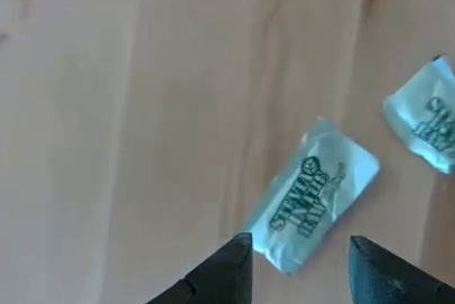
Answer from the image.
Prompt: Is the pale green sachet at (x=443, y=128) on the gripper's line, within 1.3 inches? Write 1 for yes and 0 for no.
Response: 0

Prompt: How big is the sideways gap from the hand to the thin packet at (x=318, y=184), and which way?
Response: 0.3 inches to the right

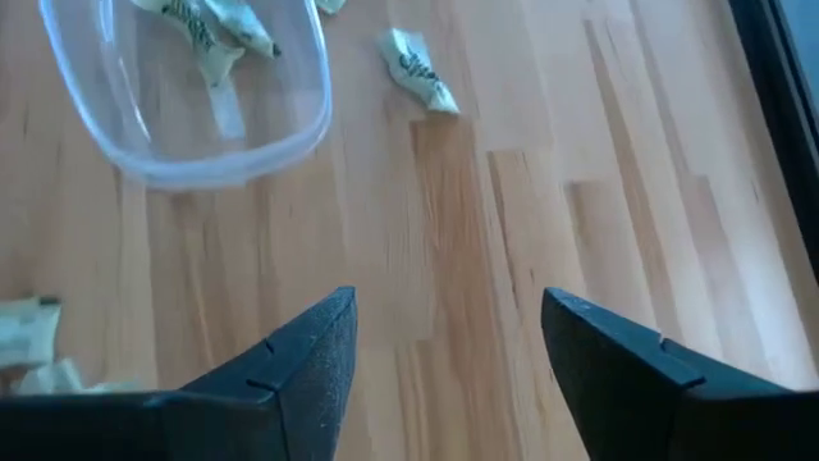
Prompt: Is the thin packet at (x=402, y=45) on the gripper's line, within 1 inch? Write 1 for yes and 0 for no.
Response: 0

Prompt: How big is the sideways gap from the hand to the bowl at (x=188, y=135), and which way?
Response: 4.8 inches to the left

